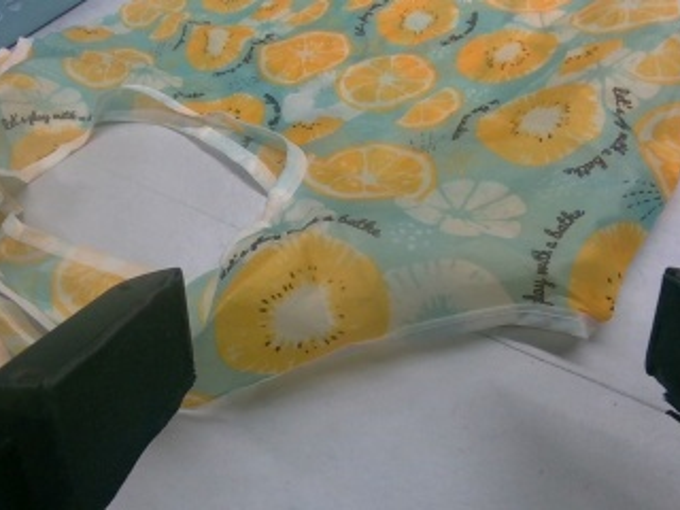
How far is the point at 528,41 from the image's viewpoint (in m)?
0.219

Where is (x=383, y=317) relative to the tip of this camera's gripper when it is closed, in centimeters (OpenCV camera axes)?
(-0.5, 0.9, 1.8)

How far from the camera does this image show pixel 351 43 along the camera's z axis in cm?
25.4

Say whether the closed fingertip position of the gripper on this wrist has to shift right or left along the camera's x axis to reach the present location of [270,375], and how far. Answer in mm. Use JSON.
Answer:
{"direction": "left", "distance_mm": 37}

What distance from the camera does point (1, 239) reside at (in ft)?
0.689

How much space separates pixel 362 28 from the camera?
0.857 feet

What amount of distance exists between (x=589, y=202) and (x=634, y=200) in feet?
0.048

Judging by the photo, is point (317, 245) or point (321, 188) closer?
point (317, 245)

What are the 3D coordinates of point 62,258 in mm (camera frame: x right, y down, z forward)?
(-118, 1, 206)

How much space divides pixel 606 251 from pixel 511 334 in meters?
0.038

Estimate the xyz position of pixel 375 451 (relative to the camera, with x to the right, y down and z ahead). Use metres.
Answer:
(0.010, 0.057, 0.133)

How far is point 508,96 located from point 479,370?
0.121m

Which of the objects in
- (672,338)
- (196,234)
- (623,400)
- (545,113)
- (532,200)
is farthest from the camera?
(196,234)

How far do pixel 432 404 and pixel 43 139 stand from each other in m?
0.246

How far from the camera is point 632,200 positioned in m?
0.140

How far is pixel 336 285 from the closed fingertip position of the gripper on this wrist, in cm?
2.5

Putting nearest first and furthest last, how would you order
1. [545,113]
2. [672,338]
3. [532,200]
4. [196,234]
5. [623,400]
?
[672,338], [623,400], [532,200], [545,113], [196,234]

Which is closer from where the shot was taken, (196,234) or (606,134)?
(606,134)

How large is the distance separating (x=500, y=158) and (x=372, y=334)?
85 millimetres

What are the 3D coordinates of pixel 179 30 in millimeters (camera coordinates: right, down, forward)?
(-102, -144, 303)

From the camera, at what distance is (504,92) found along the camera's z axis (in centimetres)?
19.8

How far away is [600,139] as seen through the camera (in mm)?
155

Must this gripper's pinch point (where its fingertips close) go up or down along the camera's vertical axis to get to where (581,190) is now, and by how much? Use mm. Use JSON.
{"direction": "up", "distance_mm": 30}

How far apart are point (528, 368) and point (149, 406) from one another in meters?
0.105

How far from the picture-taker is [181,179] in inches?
8.72

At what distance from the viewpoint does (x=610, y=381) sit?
0.127m

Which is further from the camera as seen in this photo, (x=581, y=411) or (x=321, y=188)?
(x=321, y=188)
